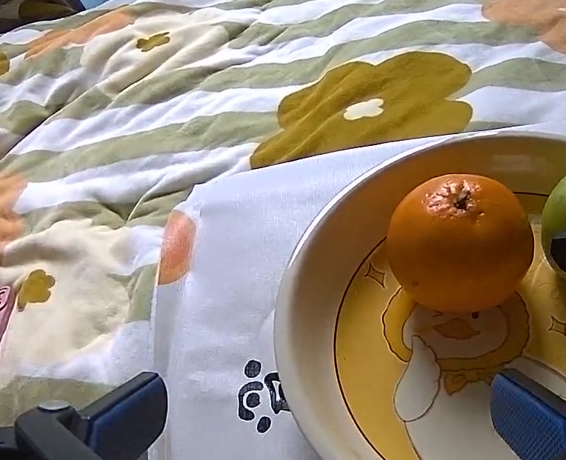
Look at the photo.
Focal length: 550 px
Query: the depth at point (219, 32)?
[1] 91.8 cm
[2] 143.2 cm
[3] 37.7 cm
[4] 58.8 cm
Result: 1
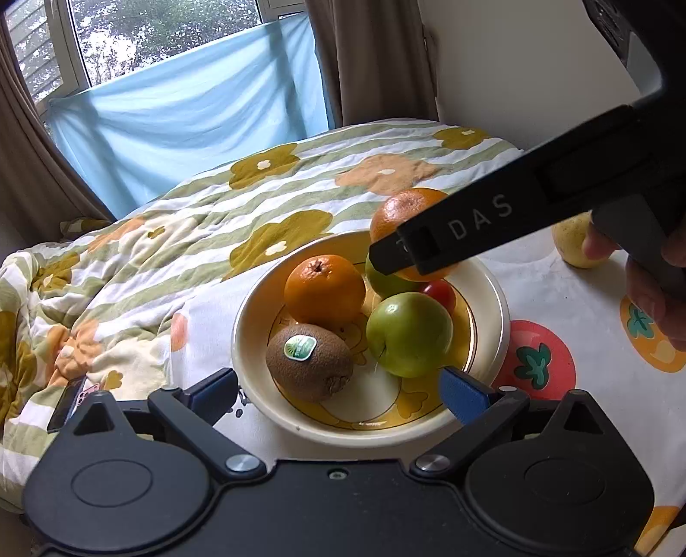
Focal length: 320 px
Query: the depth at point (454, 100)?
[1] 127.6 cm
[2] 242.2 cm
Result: 1
